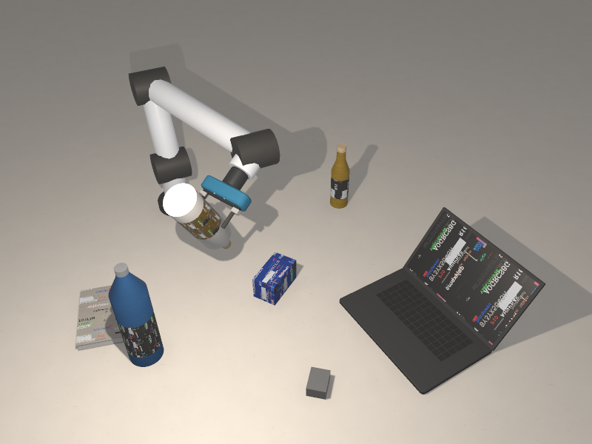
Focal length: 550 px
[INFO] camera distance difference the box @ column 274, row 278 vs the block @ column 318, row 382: 0.20 m
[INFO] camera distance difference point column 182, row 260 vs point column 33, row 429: 0.42 m
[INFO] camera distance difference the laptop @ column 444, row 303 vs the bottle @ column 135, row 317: 0.25 m
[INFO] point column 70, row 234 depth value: 1.78 m
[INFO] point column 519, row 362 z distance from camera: 1.39 m
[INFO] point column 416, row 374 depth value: 1.36 m
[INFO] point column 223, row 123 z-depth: 1.52 m
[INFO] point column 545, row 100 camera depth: 2.43 m
